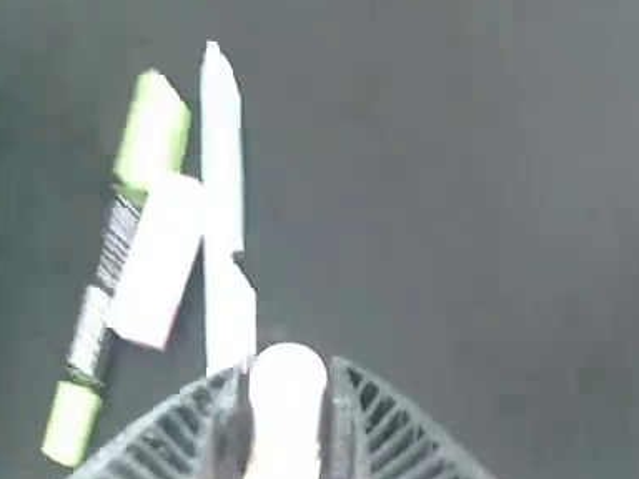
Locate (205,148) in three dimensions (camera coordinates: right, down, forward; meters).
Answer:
(-0.044, -0.035, 0.292)

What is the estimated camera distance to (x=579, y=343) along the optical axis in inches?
12.21

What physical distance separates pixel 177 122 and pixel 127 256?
0.055 meters

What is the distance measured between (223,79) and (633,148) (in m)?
0.176

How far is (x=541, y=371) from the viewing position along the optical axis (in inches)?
12.02

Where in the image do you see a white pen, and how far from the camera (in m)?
(220, 188), 0.290 m

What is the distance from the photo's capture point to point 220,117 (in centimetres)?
29.5

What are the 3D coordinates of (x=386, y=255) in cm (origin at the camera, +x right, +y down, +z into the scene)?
(2.7, 0.6, 30.1)

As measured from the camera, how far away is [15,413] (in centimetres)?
26.6

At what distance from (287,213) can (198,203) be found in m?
0.035

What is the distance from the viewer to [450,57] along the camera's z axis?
318 millimetres

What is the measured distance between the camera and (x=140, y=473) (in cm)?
9.8

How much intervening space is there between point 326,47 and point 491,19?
73 mm

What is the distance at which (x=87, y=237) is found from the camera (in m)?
0.280

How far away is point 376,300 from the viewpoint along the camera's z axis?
297 mm
